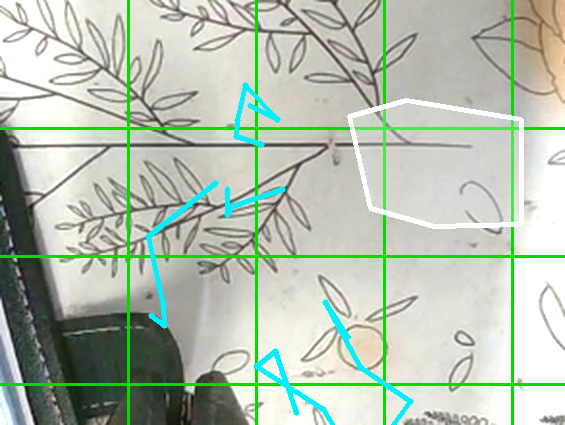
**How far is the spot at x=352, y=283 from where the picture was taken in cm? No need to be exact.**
16

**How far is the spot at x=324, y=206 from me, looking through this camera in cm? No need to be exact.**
15

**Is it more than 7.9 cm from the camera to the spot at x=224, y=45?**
yes

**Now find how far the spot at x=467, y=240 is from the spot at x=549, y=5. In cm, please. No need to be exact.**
4

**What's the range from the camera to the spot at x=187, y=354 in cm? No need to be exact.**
16

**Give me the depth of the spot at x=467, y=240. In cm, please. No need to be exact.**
15

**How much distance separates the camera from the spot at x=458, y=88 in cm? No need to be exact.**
15

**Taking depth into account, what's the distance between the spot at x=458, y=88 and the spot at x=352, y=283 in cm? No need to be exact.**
4

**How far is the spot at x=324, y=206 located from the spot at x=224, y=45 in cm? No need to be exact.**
3

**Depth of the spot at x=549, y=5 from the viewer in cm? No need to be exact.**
14

